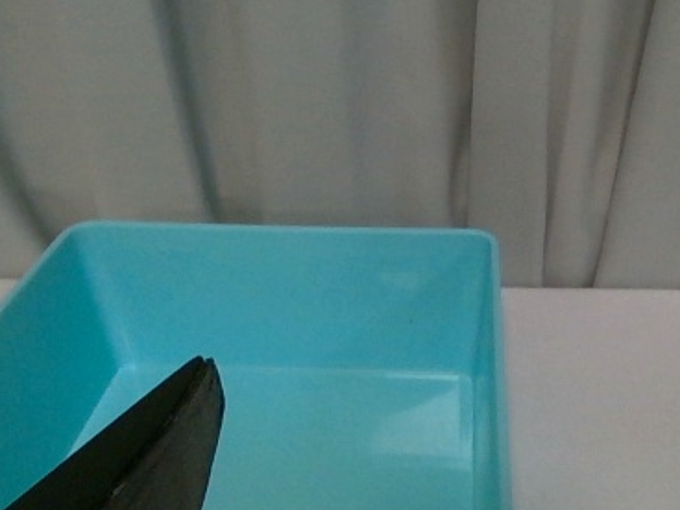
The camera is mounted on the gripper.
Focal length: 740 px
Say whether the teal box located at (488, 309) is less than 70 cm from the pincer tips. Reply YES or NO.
YES
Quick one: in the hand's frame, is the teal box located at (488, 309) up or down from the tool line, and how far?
down 16.4 cm
